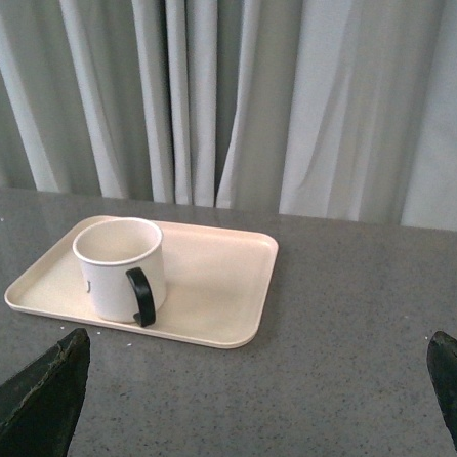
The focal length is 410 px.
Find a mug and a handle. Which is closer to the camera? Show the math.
Mug: at (117, 251), depth ≈ 48.3 cm
Handle: at (137, 279), depth ≈ 39.8 cm
Depths: 39.8 < 48.3
Closer to the camera: handle
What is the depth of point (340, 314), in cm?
46.4
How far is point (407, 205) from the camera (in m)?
0.613
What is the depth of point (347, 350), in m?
0.416
